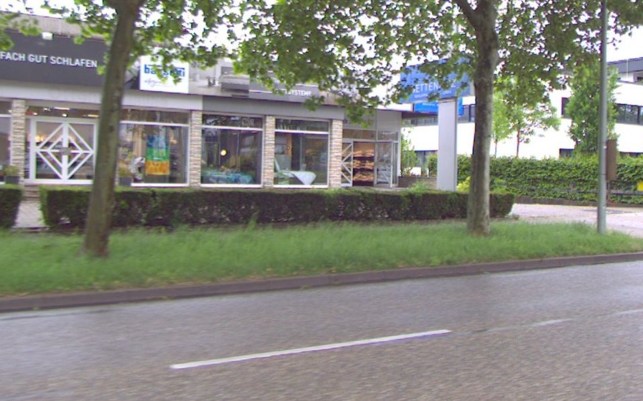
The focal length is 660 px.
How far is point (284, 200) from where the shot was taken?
16375 mm

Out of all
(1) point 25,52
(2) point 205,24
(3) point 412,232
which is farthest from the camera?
(1) point 25,52

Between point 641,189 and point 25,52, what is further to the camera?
point 641,189

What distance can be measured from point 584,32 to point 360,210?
684 cm

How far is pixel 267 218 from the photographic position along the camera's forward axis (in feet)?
52.9

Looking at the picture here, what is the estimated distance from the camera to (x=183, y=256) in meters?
9.61

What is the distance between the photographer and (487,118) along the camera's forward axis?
1402 cm

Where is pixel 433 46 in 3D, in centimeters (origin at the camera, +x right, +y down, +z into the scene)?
(299, -395, 1740)

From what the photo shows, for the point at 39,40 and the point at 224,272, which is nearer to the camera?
the point at 224,272

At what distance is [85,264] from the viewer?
875 cm

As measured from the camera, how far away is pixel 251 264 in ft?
31.7

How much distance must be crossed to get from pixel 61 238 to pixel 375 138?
22.1 metres

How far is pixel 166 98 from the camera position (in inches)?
911

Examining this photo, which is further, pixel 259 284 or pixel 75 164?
pixel 75 164

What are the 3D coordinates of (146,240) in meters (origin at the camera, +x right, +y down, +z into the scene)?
(-2.84, 0.62, 10.61)

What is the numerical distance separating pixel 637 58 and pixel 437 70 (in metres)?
47.0

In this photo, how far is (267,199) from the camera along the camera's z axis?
16146 mm

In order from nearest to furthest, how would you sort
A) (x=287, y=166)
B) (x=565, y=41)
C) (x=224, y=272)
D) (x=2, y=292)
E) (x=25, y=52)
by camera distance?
(x=2, y=292) → (x=224, y=272) → (x=565, y=41) → (x=25, y=52) → (x=287, y=166)

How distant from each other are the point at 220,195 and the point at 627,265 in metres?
8.66

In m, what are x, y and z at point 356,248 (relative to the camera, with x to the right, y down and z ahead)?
(0.57, 0.75, 10.87)

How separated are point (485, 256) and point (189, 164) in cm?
1461

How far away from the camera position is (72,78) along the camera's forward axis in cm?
2142

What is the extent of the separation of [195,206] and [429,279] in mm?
7105
